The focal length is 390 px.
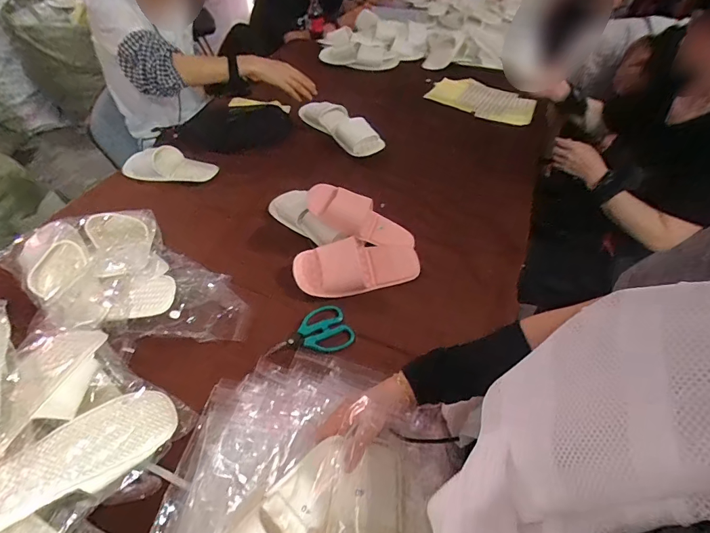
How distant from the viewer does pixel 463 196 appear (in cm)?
117.4

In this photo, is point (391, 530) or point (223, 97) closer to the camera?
point (391, 530)

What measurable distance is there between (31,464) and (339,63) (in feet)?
4.539

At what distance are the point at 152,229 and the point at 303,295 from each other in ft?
1.083

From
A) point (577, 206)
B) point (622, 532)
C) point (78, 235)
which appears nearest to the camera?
point (622, 532)

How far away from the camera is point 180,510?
44.3 cm

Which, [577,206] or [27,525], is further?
[577,206]

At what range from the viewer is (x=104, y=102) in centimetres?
125.9

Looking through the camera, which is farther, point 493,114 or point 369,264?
point 493,114

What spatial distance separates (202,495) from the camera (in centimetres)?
45.0

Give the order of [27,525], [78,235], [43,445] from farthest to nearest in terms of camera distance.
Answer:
[78,235]
[43,445]
[27,525]

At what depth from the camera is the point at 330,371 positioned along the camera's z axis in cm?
61.0

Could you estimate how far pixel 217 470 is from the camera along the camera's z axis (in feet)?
1.536

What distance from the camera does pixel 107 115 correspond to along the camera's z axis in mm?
1259

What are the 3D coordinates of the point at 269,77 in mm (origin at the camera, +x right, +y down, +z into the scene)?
(-221, -486, 997)

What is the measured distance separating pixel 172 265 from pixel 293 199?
10.75 inches

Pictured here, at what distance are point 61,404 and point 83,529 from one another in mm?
154

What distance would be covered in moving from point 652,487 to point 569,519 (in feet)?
0.194

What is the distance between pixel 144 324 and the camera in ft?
2.070

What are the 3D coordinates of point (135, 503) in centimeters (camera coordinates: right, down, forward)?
(-26.7, 28.8, 47.0)

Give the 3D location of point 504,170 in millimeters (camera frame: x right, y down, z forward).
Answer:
(448, -288, 1162)

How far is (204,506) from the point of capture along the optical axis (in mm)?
442

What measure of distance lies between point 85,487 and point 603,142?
5.413 feet
